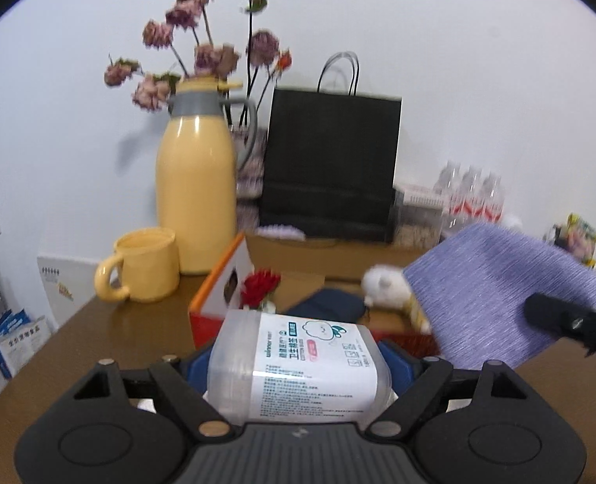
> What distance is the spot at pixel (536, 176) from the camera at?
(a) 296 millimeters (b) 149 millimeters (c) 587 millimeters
c
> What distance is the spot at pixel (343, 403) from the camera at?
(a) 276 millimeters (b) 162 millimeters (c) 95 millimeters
c
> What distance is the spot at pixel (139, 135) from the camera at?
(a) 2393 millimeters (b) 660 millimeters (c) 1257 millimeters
b
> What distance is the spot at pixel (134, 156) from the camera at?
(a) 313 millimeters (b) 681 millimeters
b
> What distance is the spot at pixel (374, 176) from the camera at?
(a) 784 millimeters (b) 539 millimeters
b
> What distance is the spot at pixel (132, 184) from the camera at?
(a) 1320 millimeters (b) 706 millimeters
b
